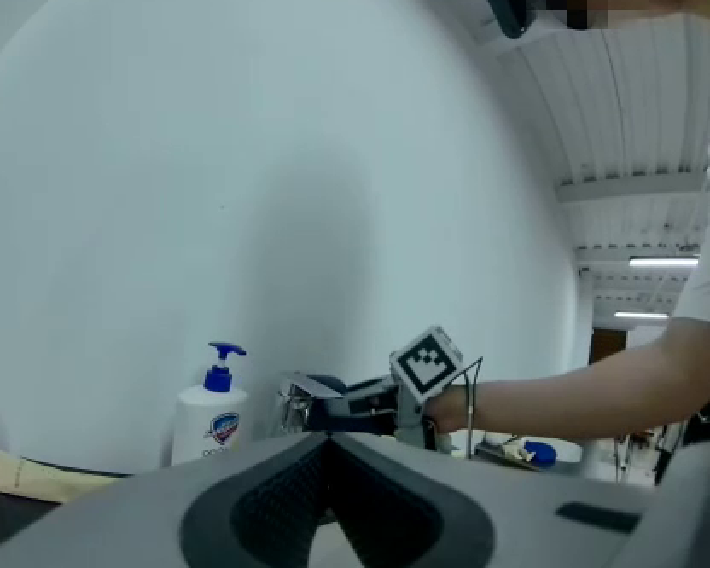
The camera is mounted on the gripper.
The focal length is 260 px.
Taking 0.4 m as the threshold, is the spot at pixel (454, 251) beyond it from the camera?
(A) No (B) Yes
B
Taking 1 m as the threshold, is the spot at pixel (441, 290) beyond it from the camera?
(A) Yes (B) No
B
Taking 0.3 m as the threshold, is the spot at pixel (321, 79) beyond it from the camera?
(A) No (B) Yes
B
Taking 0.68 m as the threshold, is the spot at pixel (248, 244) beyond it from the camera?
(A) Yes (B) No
B
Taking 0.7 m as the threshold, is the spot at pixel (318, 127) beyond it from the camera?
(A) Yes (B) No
B
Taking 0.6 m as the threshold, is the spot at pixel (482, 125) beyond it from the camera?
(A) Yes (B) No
A
